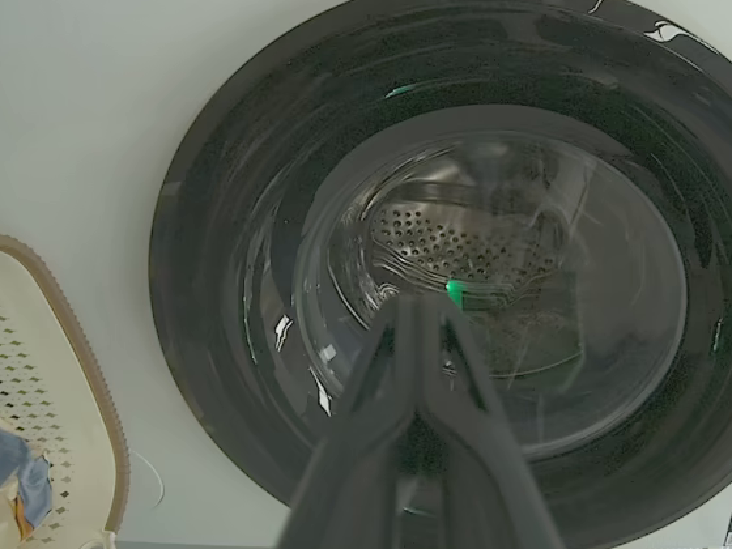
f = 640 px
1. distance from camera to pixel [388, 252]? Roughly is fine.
Somewhere near 51 centimeters.
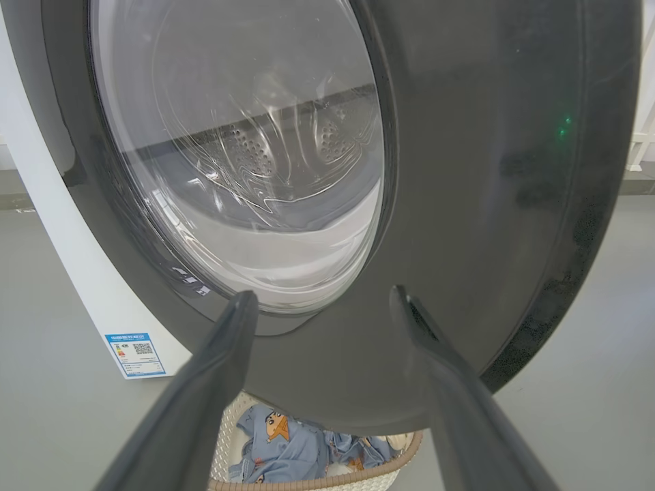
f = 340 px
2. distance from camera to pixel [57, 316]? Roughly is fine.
Somewhere near 74 centimeters.
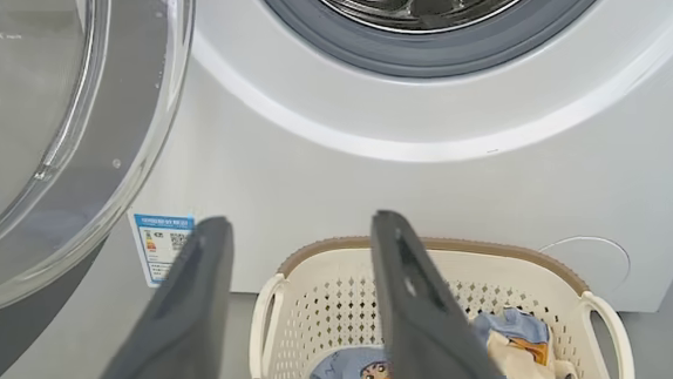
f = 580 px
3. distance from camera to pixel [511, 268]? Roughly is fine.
Somewhere near 57 centimeters.
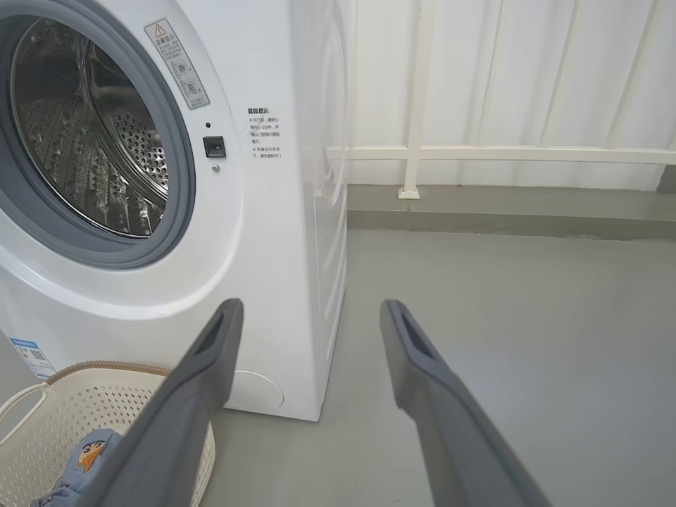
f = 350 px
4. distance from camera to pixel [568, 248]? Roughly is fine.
Somewhere near 106 centimeters.
